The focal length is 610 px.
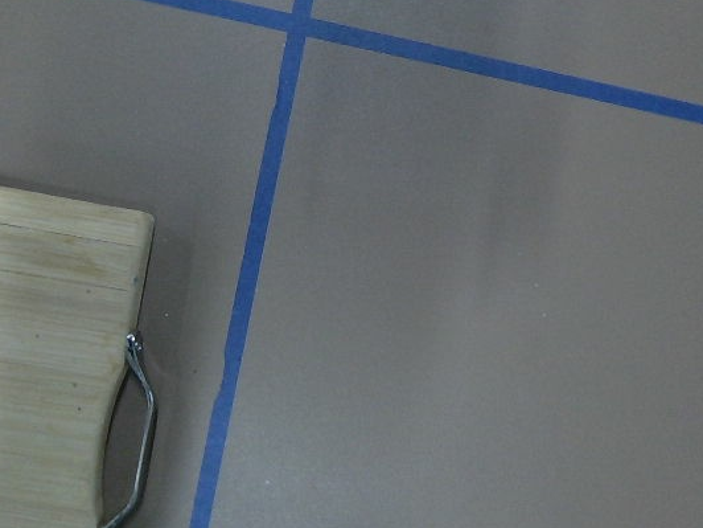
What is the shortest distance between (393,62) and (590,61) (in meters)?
0.112

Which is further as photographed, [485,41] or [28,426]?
[485,41]

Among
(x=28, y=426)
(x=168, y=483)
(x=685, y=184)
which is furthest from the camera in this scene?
(x=685, y=184)

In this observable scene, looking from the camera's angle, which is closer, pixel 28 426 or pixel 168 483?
pixel 28 426

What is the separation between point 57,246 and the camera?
1.008 ft

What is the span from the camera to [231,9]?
332 mm

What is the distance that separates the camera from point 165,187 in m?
0.328

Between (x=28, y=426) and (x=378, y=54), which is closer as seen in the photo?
(x=28, y=426)

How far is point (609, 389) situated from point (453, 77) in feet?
0.644

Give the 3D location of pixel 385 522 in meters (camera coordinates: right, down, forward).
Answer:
(0.019, 0.143, 0.335)

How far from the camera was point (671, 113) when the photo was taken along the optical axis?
0.350m

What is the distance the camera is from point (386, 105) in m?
0.338

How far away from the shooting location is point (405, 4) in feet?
1.113

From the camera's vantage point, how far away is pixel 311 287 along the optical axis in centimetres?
33.4

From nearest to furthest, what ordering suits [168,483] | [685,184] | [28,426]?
[28,426]
[168,483]
[685,184]

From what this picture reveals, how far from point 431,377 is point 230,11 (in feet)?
0.746

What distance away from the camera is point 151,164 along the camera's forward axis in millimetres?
328

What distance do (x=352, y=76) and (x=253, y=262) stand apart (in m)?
0.115

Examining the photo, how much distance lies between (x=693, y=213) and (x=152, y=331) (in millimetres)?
310

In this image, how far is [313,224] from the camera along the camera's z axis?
0.334 metres

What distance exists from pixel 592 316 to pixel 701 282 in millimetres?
67

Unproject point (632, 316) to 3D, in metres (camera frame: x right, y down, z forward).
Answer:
(0.159, 0.030, 0.347)

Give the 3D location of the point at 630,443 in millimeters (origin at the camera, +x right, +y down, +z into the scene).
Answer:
(159, 102, 346)
